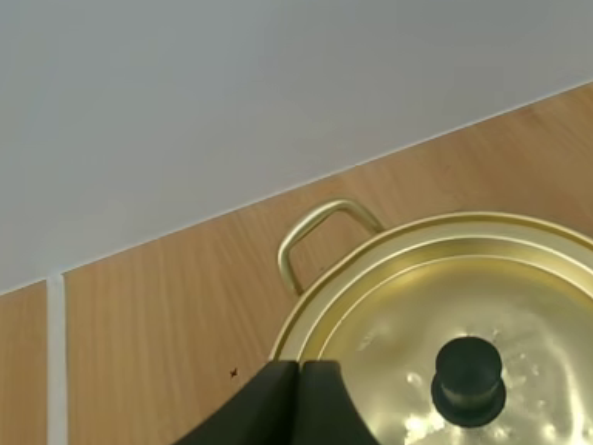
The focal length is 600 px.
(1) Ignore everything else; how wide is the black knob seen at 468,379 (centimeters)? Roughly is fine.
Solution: Maybe 3 centimeters.
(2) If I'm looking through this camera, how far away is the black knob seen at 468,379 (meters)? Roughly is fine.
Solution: About 0.22 meters.
